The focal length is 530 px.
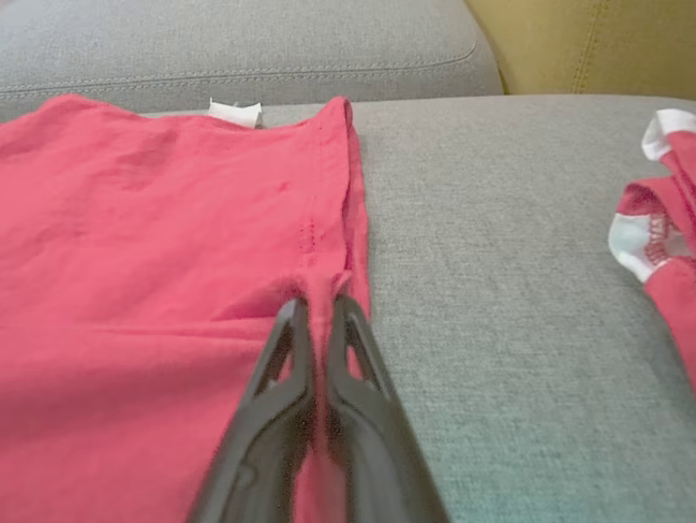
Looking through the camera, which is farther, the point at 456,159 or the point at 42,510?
the point at 456,159

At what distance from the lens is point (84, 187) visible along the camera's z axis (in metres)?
0.213

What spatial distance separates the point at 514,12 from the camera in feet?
1.637

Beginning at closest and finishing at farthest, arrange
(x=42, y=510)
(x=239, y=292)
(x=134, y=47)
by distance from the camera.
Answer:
(x=42, y=510), (x=239, y=292), (x=134, y=47)

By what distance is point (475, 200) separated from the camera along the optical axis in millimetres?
225

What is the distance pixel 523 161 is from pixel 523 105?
83mm

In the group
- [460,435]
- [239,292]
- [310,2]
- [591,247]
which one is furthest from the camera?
[310,2]

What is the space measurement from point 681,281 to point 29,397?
18.1 centimetres

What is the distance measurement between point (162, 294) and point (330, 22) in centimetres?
38.3

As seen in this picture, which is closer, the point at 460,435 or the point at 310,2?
the point at 460,435

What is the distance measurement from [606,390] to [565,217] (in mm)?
83

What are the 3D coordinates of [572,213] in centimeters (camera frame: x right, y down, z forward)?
(9.0, -1.9, 21.9)

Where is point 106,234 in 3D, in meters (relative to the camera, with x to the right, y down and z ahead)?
(-0.091, -0.010, 0.193)

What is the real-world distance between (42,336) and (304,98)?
349 millimetres

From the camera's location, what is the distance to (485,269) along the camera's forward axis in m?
0.191

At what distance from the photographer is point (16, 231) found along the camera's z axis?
191mm

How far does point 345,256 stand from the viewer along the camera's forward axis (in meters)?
0.183

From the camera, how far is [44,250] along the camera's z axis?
7.25 inches

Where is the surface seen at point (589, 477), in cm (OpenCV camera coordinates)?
(6.1, 5.5, 13.5)

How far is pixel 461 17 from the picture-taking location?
514 mm

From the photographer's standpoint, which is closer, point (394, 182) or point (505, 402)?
point (505, 402)

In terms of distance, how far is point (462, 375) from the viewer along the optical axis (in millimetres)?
157

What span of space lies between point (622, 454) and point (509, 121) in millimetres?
198
